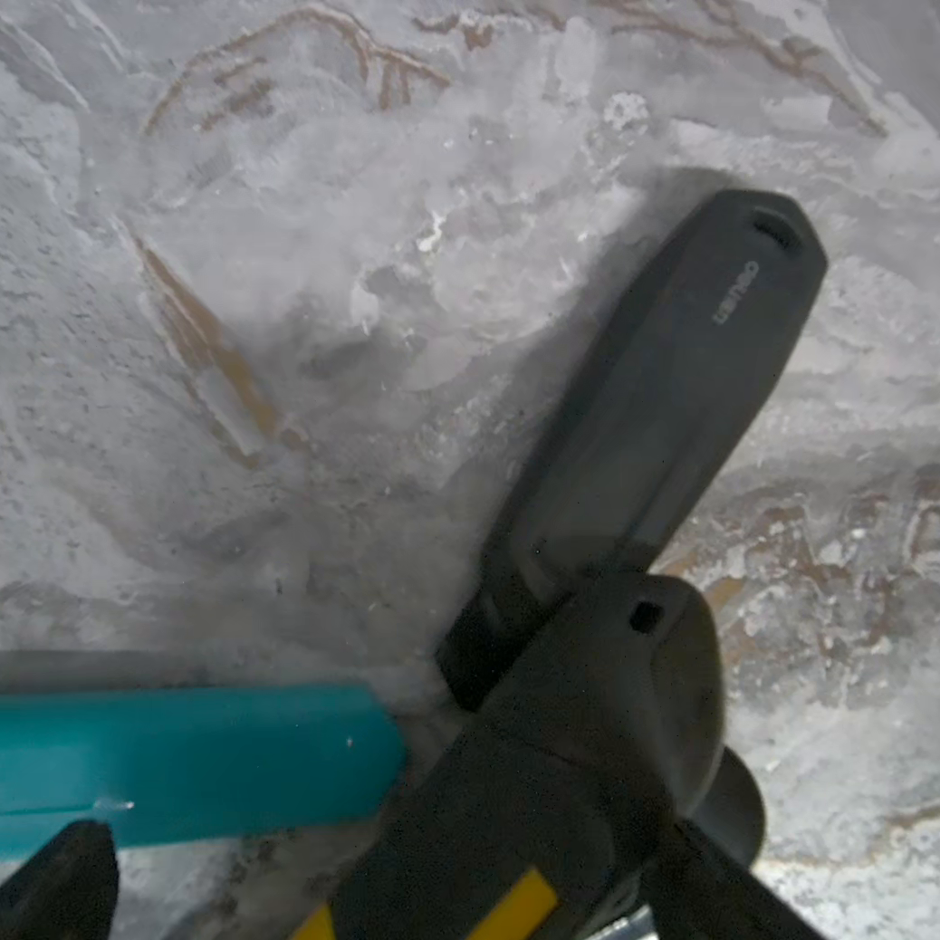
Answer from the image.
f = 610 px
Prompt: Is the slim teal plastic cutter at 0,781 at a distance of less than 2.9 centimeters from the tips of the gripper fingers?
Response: No.

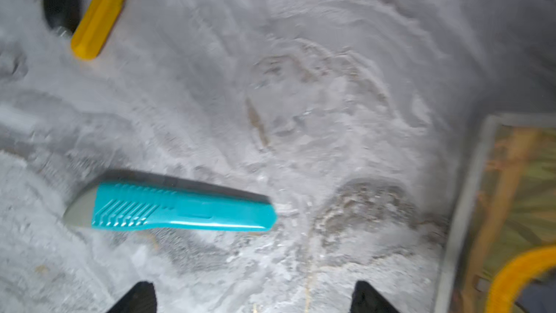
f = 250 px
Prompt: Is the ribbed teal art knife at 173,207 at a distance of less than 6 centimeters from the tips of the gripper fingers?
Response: No.

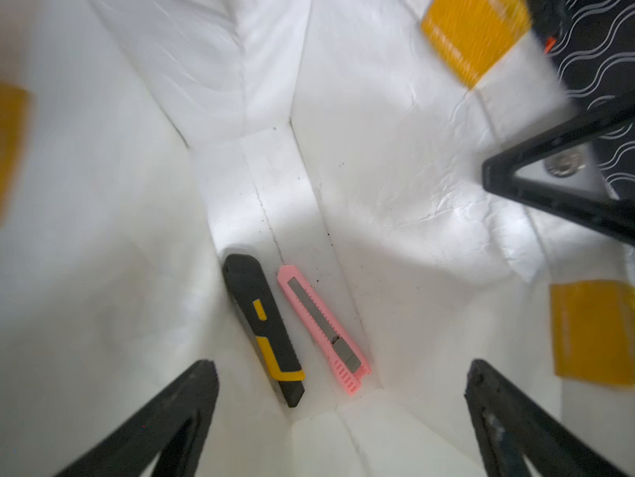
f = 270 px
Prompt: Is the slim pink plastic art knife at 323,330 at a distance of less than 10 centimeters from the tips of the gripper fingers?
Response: No.

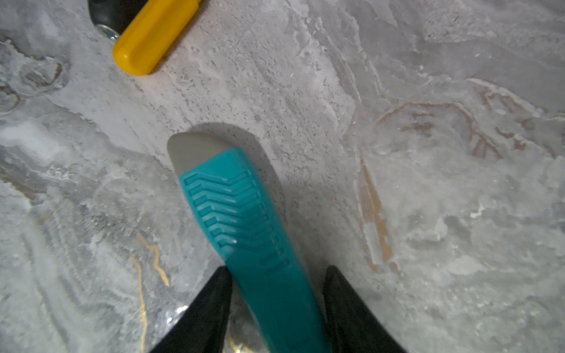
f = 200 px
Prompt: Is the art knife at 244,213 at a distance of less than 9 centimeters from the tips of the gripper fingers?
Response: Yes.

